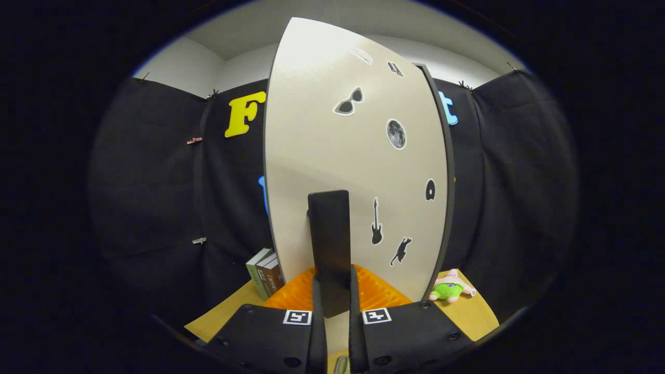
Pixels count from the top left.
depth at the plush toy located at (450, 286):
19.2 inches
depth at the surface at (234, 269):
33.2 inches
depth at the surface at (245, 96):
29.8 inches
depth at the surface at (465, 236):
34.5 inches
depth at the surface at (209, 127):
31.4 inches
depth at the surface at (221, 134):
31.4 inches
